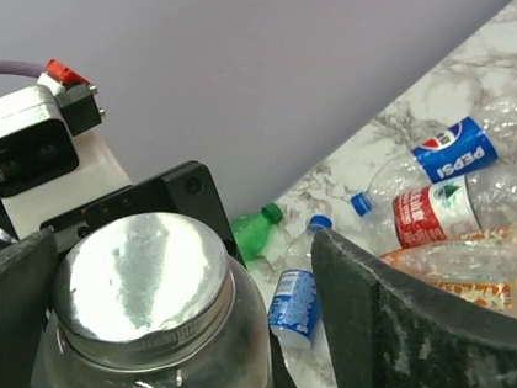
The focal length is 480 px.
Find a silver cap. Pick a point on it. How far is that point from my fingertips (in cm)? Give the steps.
Where the fingertips would meet: at (183, 241), depth ≈ 14.9 cm
Silver cap: at (144, 288), depth ≈ 13.4 cm
Ahead = object depth - fingertip depth = 13.4 - 14.9 = -1.5 cm
Right of the fingertips ≈ -1.0 cm
Down from the fingertips ≈ 1.1 cm
Distance = √(ahead² + right² + down²) = √((-1.5)² + (-1.0)² + 1.1²) = 2.1 cm
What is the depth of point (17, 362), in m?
0.119
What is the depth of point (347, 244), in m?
0.127
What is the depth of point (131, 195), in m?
0.223
